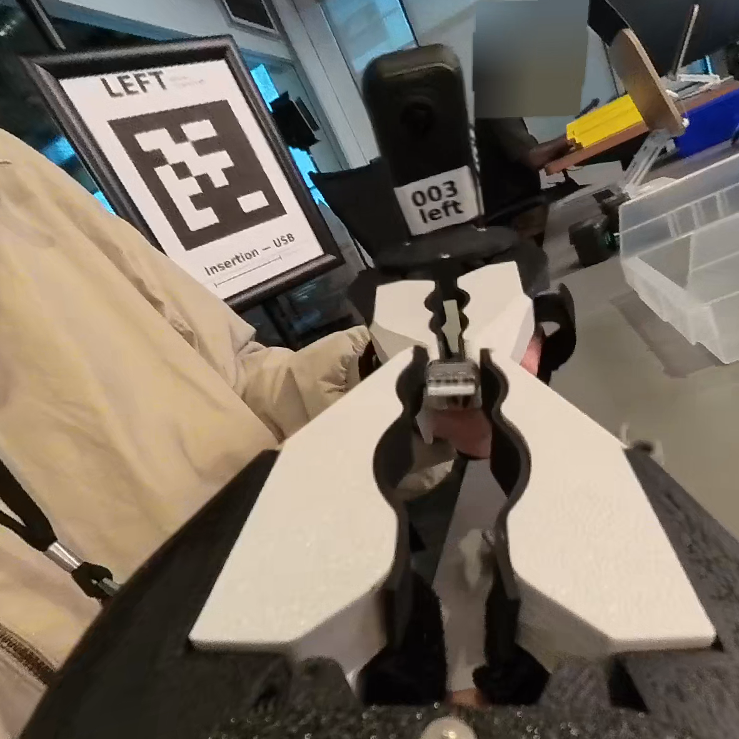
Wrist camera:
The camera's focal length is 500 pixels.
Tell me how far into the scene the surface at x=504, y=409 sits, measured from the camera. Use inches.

4.0 inches

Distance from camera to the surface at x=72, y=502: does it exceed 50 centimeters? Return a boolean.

false

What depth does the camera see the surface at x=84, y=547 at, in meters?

0.299 meters

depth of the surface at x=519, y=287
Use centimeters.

19.2 centimeters

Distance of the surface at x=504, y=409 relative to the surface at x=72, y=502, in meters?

0.277 meters

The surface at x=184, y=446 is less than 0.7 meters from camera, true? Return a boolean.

true

